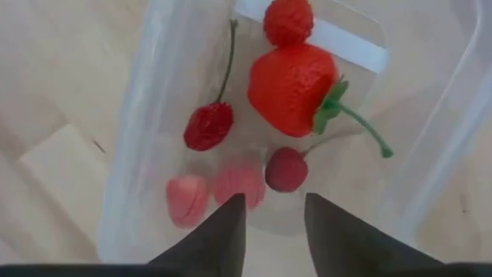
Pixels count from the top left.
- To pick up the round dark red berry at (286, 170), how wide is it across?
- About 22 millimetres across.
- Tell me which of the smaller red berry at (287, 19) and the stem at (228, 67) sits nearer to the lens.
- Pretty sure it's the smaller red berry.
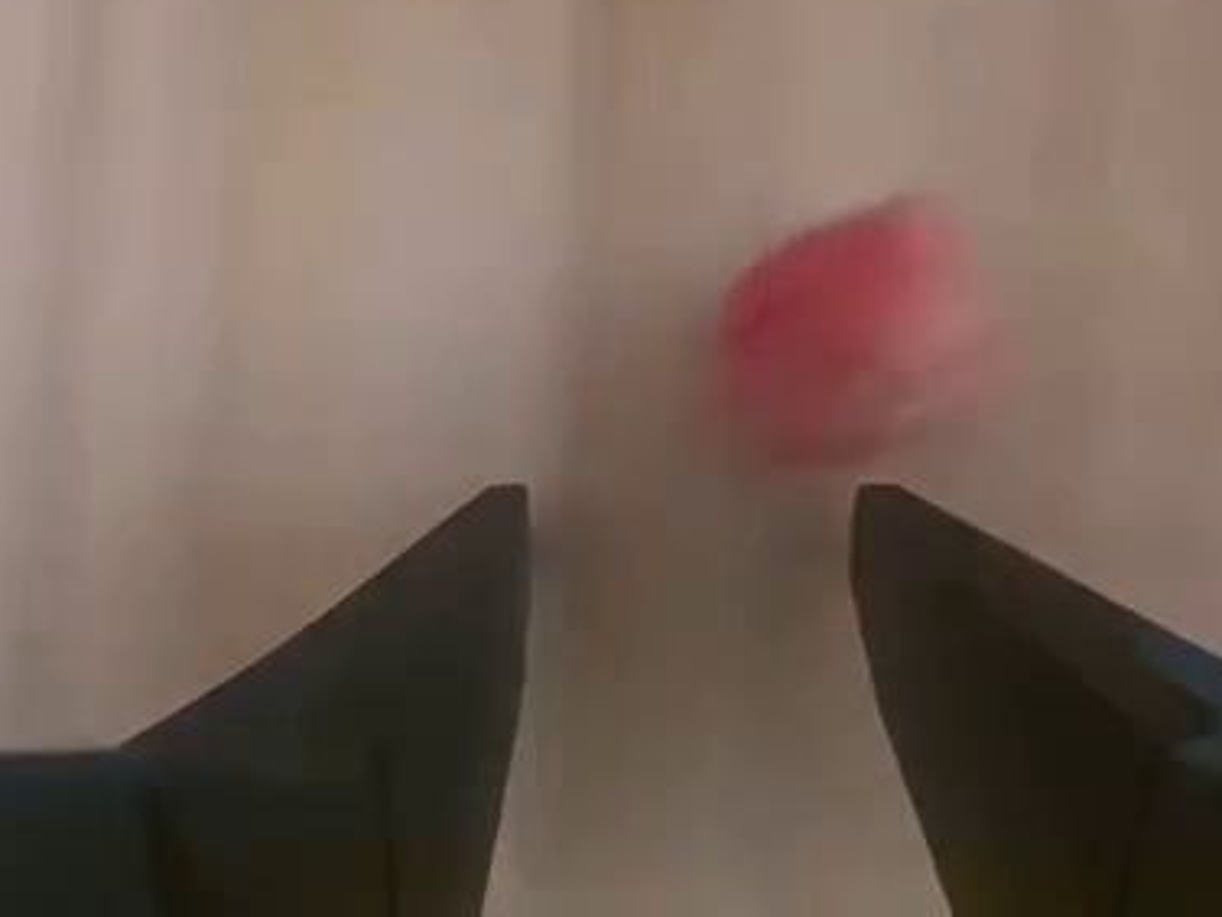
- To pick up the small red berry at (853, 333), how wide is it across?
- About 33 millimetres across.
